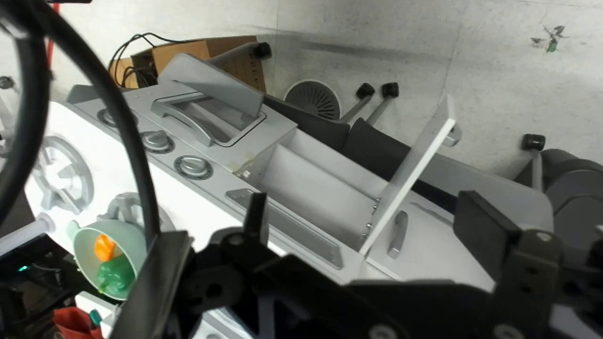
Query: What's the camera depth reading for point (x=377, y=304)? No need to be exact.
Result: About 3 inches from the camera.
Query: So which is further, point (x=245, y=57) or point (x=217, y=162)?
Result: Point (x=245, y=57), I'd say.
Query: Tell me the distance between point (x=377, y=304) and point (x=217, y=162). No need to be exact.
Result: Looks like 19 inches.
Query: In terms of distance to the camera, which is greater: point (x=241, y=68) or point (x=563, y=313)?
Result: I'd go with point (x=241, y=68).
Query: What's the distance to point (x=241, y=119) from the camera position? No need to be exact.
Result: It's roughly 28 inches from the lens.
